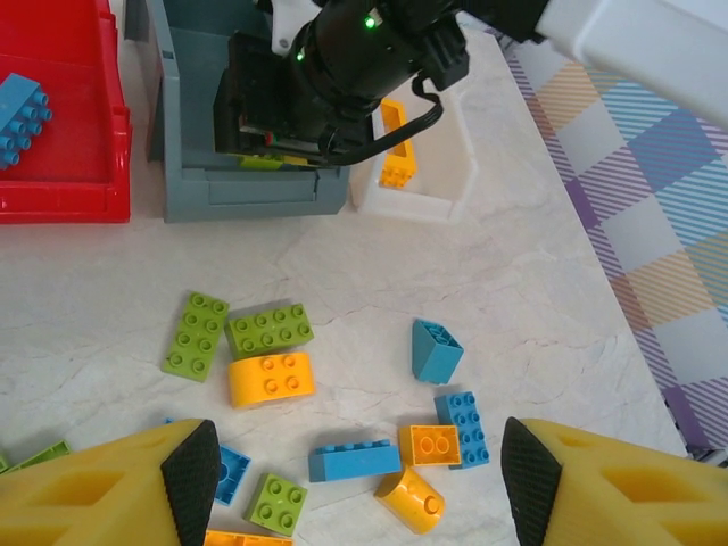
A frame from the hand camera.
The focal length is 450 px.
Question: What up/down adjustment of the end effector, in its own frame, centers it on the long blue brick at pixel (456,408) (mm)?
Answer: Down by 213 mm

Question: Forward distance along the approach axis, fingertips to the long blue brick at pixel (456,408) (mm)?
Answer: Approximately 241 mm

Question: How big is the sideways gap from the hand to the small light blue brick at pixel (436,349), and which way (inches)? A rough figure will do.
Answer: Right by 3 in

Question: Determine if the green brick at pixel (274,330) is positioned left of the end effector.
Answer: Yes

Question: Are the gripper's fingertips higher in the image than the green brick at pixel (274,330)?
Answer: No

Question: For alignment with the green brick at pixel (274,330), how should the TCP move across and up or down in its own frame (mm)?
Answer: Left by 65 mm, then down by 122 mm

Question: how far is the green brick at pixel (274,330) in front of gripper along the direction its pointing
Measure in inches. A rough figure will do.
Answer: Approximately 9 in

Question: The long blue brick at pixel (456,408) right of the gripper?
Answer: Yes

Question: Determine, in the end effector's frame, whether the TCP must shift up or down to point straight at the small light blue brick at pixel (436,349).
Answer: Down

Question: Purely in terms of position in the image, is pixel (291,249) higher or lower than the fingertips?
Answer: Higher

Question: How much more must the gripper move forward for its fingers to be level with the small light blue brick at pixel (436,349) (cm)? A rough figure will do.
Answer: Approximately 26 cm

